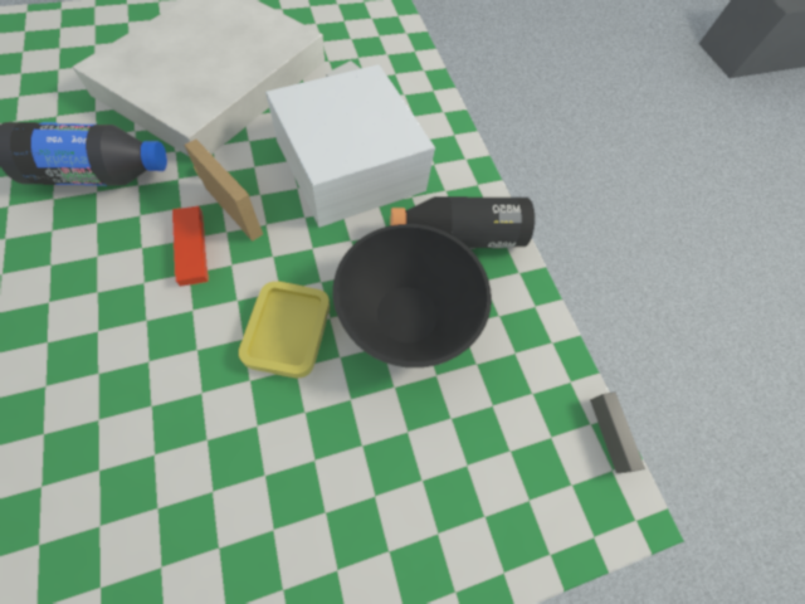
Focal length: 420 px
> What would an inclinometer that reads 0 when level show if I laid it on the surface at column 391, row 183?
90 deg
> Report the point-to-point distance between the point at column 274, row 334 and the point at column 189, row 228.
15.0 centimetres
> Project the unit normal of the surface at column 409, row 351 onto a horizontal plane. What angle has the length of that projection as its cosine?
43 deg
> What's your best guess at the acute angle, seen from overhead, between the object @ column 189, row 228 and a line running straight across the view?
75 deg
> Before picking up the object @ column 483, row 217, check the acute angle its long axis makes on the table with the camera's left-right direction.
4 deg
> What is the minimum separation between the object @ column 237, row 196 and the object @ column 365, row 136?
5.8 centimetres
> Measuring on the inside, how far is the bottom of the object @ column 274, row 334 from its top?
0.8 centimetres
